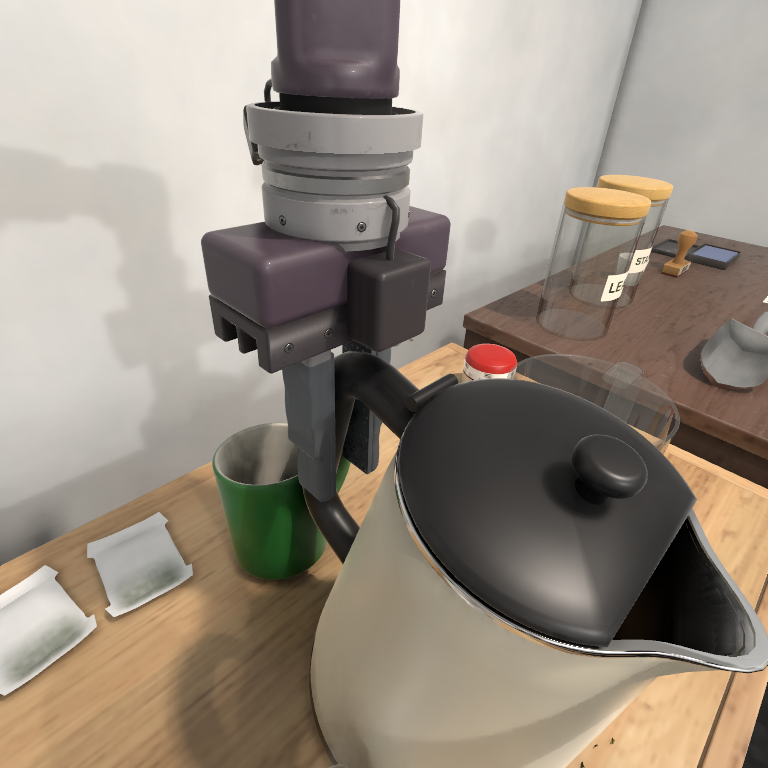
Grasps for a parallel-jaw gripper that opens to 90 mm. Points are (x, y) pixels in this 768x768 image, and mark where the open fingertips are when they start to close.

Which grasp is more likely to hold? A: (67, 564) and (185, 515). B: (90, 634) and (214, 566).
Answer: A

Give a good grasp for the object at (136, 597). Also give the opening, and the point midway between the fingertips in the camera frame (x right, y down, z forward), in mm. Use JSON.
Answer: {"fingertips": [[86, 591], [189, 540]], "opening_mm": 77, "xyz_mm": [-192, 142, 377]}

